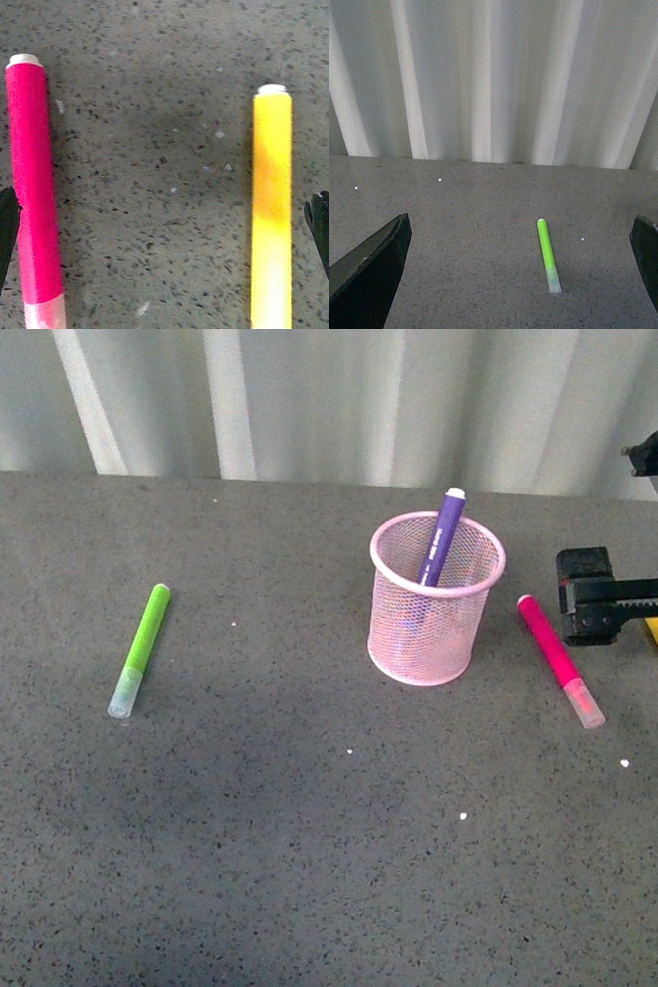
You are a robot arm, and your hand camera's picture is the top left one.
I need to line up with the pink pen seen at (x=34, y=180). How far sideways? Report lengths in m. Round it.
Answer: Left: 0.05 m
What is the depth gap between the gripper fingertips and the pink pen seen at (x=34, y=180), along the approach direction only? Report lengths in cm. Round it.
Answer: About 3 cm
